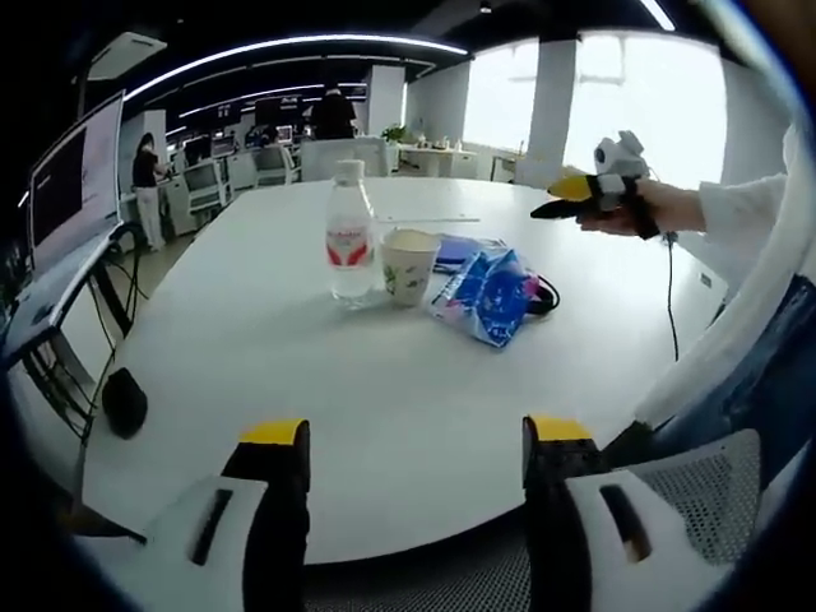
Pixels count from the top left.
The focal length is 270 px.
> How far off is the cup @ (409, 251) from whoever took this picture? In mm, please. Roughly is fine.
The depth is 292 mm.
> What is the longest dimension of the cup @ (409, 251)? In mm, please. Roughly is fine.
Around 98 mm long.
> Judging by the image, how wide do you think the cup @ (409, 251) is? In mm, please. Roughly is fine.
57 mm
